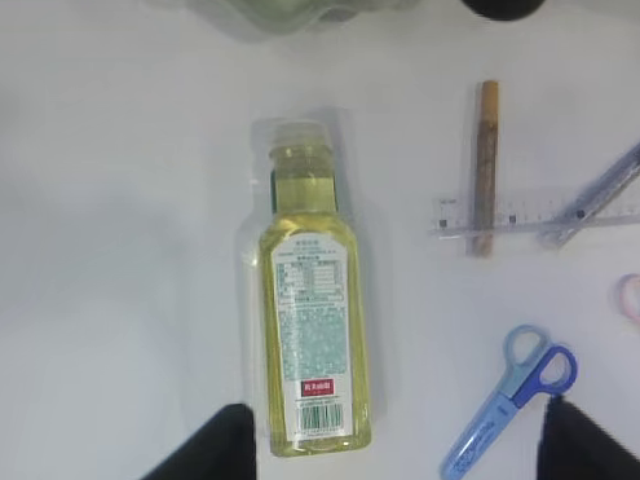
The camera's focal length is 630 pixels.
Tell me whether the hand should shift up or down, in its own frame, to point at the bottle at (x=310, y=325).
down
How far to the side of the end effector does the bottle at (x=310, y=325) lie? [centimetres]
left by 4.7
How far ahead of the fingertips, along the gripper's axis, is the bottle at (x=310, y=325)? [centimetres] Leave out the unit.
22.7
